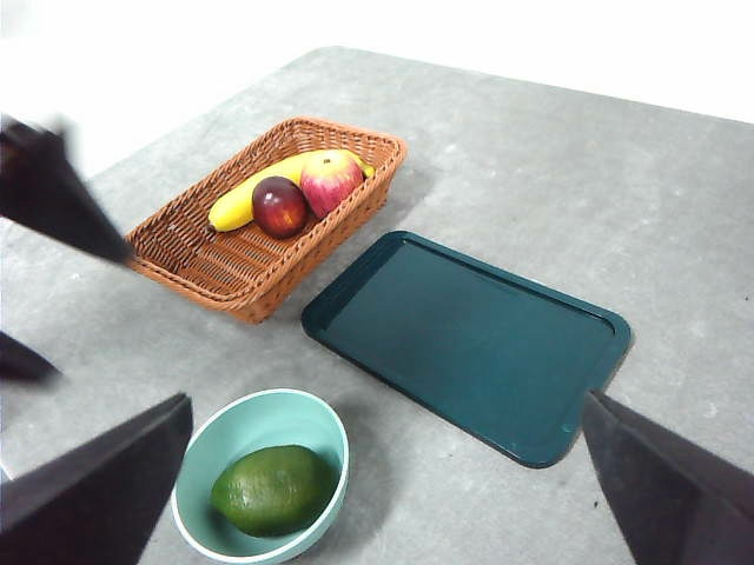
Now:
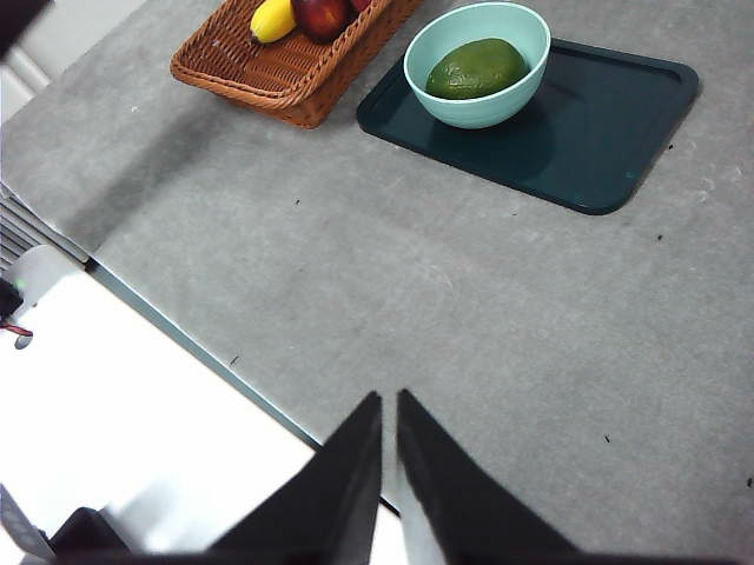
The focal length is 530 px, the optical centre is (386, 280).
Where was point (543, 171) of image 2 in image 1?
[480, 410]
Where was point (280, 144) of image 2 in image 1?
[220, 337]
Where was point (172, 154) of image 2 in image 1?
[103, 334]
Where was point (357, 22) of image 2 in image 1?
[312, 234]
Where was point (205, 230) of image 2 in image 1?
hidden
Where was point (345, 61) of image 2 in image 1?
[297, 267]
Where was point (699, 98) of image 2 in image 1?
[631, 349]
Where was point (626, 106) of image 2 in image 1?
[562, 348]
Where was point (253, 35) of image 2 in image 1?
[210, 224]
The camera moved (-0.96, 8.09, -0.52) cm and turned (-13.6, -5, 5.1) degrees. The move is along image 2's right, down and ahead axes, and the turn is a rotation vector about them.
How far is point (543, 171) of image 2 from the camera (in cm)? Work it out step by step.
In image 1: (480, 410)
Lens distortion: small
Corrected for the turn = (480, 410) rotated by (13.6, 5, -5.1) degrees = (531, 272)
Shift in y = 272 - 171 = 101 px
Pixels from centre = 272 - 280 = -8 px
Depth = (focal length * move down - pixels from centre * move ahead) / shift = (530 * 8.09 - (-8) * (-0.52)) / 101 = (4287.7 - 4.16) / 101 = 4283.54 / 101 = 42.4 cm
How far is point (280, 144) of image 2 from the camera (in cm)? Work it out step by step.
In image 1: (220, 337)
Lens distortion: small
Corrected for the turn = (220, 337) rotated by (13.6, 5, -5.1) degrees = (270, 223)
Shift in y = 223 - 144 = 79 px
Pixels from centre = 223 - 280 = -57 px
Depth = (focal length * move down - pixels from centre * move ahead) / shift = (530 * 8.09 - (-57) * (-0.52)) / 79 = (4287.7 - 29.64) / 79 = 4258.06 / 79 = 53.9 cm
